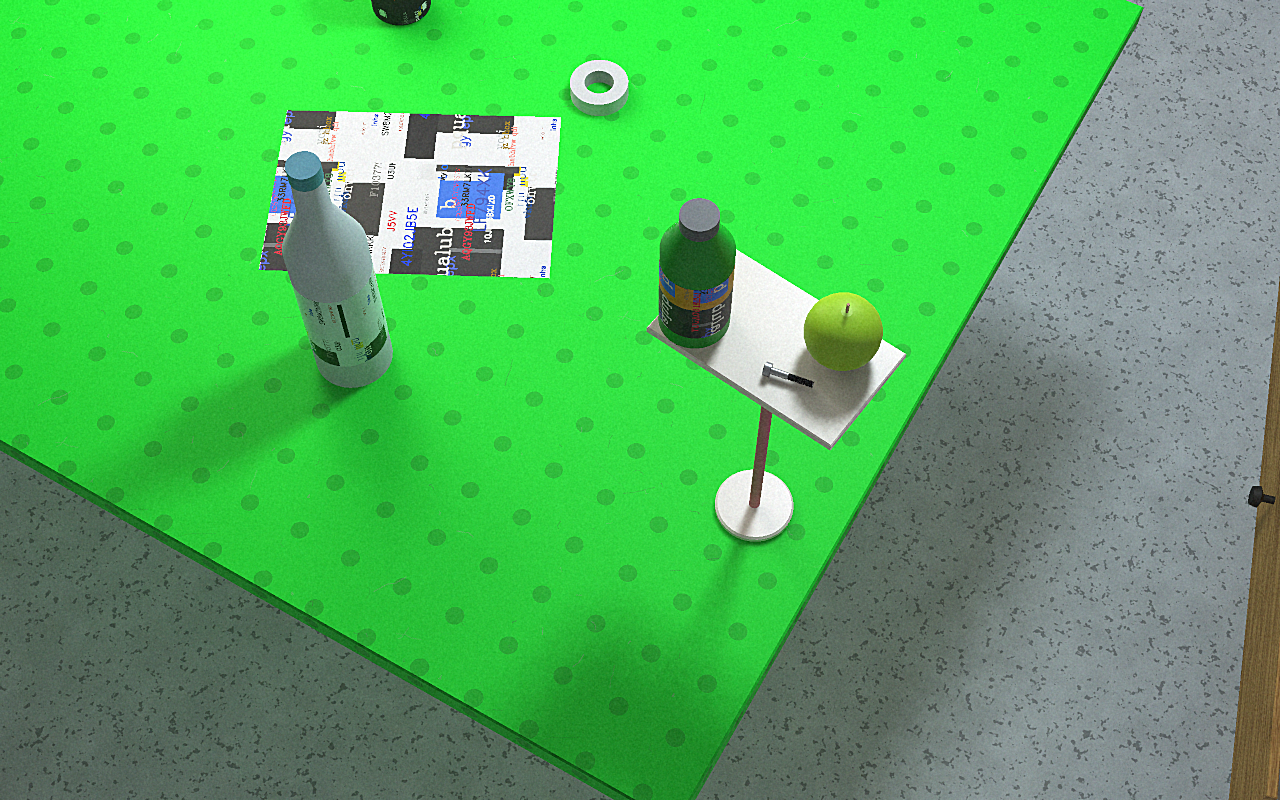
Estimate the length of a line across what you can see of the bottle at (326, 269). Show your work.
Actual span ≈ 7.3 cm
Edges: (290, 279), (371, 258)
Span in pixels = √((371 - 290)² + (279 - 258)²) = 84 px
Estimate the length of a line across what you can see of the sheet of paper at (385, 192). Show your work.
Actual span ≈ 29.6 cm
Edges: (273, 189), (554, 197)
Span in pixels = √((554 - 273)² + (197 - 189)²) = 281 px
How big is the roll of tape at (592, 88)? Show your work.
Actual span ≈ 6.1 cm
Edges: (570, 88), (627, 88)
Span in pixels = 627 - 570 = 57 px
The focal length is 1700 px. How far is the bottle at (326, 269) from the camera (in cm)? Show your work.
Depth = focal length · actual span / span in pixels = 1700 · 7.3 / 84 = 147.7 cm
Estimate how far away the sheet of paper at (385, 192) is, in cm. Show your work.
Depth = focal length · actual span / span in pixels = 1700 · 29.6 / 281 = 179.1 cm
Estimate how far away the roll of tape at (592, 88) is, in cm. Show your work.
Depth = focal length · actual span / span in pixels = 1700 · 6.1 / 57 = 181.9 cm
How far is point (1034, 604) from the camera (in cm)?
248.8
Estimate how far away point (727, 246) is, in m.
1.26
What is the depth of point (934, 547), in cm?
253.4
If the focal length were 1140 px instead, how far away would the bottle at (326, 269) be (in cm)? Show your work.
Depth = focal length · actual span / span in pixels = 1140 · 7.3 / 84 = 99.1 cm
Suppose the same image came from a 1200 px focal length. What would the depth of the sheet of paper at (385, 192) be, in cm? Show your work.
Depth = focal length · actual span / span in pixels = 1200 · 29.6 / 281 = 126.4 cm
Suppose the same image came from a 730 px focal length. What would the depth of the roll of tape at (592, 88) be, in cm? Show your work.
Depth = focal length · actual span / span in pixels = 730 · 6.1 / 57 = 78.1 cm
